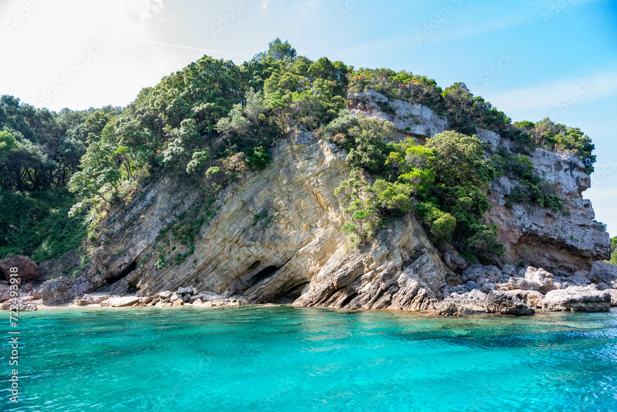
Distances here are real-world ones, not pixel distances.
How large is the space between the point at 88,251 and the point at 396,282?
26.2m

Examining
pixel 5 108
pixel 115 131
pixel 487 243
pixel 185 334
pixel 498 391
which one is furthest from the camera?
pixel 5 108

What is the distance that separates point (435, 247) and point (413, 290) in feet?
18.9

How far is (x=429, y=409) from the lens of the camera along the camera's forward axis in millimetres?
6461

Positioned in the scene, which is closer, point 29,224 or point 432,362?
point 432,362

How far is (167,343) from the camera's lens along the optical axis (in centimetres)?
1136

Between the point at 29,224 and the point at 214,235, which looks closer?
the point at 214,235

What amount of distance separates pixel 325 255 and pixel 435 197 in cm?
980

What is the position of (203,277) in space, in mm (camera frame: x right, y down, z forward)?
(-8583, 5823, 25703)

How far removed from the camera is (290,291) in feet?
82.6

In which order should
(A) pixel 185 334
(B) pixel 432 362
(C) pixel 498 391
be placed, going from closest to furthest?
(C) pixel 498 391 → (B) pixel 432 362 → (A) pixel 185 334

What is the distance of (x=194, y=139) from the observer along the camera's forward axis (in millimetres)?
29531

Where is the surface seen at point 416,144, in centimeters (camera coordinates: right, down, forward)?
(1165, -661, 3388)

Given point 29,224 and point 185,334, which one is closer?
point 185,334

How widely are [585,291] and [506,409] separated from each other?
58.2 ft

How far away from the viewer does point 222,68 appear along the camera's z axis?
32812mm

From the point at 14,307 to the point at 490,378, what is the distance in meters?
27.7

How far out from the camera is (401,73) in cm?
3969

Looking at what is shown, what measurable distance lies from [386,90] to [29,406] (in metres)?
37.4

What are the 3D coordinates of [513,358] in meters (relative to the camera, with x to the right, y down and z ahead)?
(6.18, 4.59, 9.44)

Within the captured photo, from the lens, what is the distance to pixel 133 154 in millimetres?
28891

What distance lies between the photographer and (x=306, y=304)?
22.1 m

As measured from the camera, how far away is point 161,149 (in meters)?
31.0
